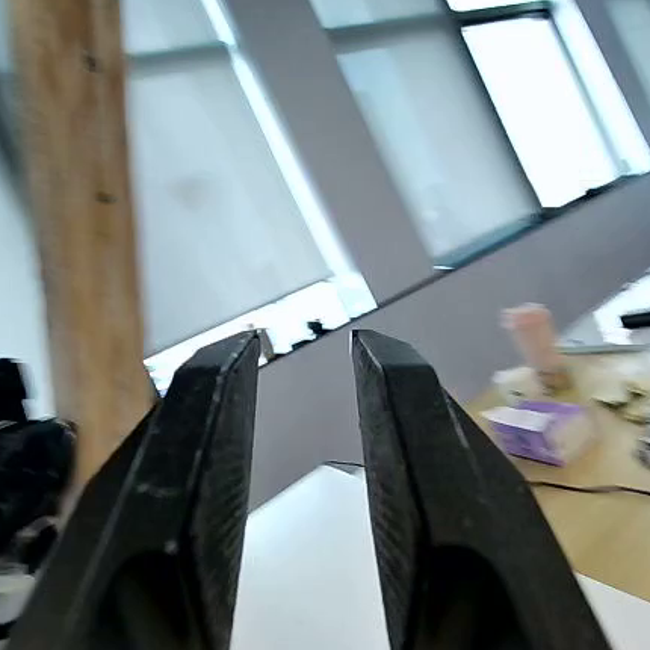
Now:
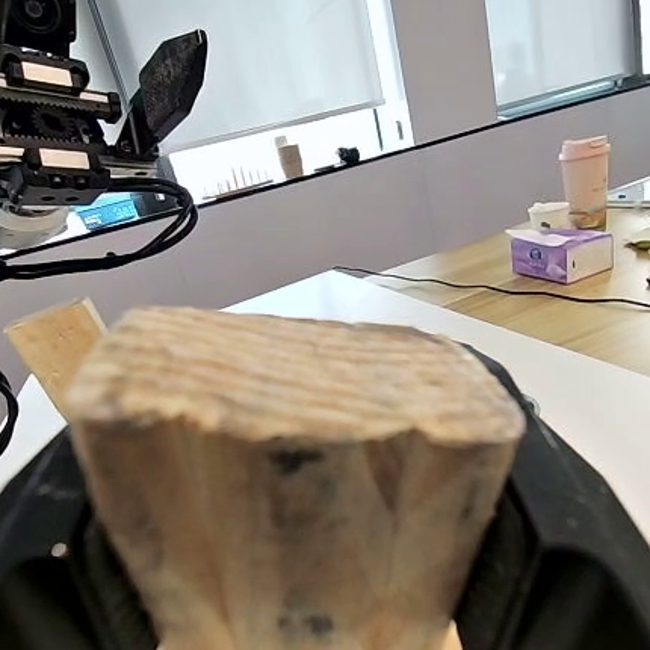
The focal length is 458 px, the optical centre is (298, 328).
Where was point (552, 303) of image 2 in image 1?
[558, 495]
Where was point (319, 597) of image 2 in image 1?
out of view
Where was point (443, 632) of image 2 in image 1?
out of view
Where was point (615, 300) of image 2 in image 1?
[616, 487]
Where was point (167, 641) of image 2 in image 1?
out of view
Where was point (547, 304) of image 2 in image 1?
[555, 497]
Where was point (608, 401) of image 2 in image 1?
out of view
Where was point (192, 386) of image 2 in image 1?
out of view
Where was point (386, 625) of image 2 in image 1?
out of view
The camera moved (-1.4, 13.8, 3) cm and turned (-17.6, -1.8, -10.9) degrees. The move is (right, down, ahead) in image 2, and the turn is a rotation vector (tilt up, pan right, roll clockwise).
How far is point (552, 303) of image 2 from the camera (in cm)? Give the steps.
Match in image 1: (558, 495)
Lens distortion: small
Corrected for the turn = (558, 495) rotated by (17.6, 1.8, 10.9) degrees = (535, 393)
Parallax in y = 393 − 303 = 90 px
Pixels from centre = 393 − 328 = 65 px
Depth = (focal length × move down − pixels from centre × move ahead) / parallax = (458 × 13.8 − 65 × 3) / 90 = (6320.4 − 195) / 90 = 6125.4 / 90 = 68.1 cm
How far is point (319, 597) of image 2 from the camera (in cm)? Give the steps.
Match in image 1: out of view, so can't triangulate
Depth by eye ≈ 6.3 cm
